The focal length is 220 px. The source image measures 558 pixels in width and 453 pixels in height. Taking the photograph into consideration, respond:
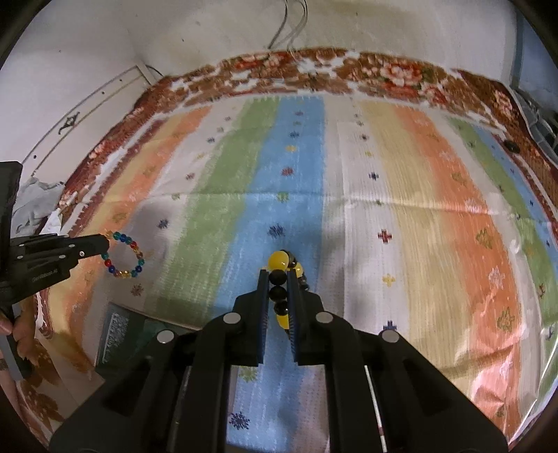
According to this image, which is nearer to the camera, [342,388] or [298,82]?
[342,388]

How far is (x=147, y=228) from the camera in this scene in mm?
325

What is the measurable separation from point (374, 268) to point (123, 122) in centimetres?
111.5

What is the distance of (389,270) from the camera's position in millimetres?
232

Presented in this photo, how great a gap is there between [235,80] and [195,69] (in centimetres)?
42.9

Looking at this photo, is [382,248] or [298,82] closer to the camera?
[382,248]

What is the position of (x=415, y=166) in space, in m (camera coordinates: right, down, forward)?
(0.256, -0.112, 0.331)

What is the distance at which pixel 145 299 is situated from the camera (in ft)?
0.816

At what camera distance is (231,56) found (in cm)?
84.8

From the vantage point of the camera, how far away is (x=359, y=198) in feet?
0.991

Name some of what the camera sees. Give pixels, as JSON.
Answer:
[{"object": "yellow-and-black bead bracelet", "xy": [279, 265]}]

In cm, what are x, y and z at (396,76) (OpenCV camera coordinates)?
(45.4, -57.6, 58.5)

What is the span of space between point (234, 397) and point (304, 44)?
119.3cm

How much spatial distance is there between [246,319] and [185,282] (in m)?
0.214

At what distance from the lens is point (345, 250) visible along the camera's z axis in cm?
25.7

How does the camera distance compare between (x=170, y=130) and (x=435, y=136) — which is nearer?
(x=435, y=136)

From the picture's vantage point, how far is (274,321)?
8.41 inches

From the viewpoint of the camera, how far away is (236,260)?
270mm
